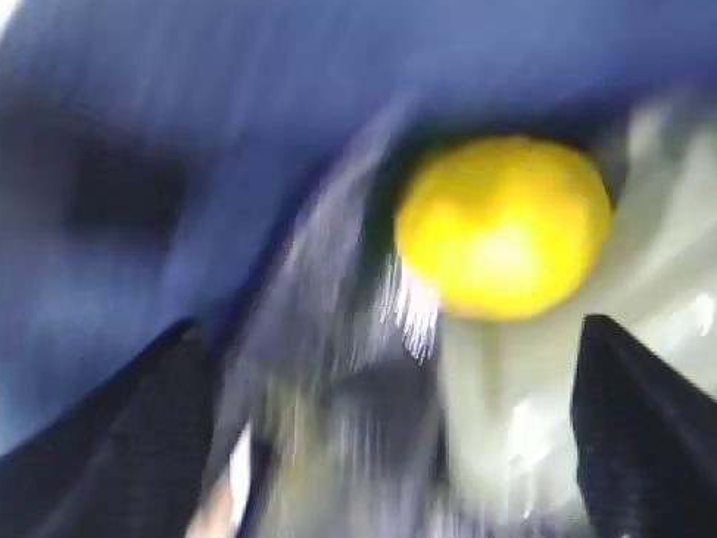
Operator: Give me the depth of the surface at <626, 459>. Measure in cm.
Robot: 9.6
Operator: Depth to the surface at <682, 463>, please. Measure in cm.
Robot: 8.0
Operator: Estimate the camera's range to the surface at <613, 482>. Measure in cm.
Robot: 10.1
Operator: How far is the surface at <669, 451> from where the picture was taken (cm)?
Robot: 8.3
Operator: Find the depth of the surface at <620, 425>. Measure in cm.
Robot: 9.7
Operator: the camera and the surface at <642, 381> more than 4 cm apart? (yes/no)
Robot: yes
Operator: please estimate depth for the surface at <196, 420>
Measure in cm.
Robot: 11.4
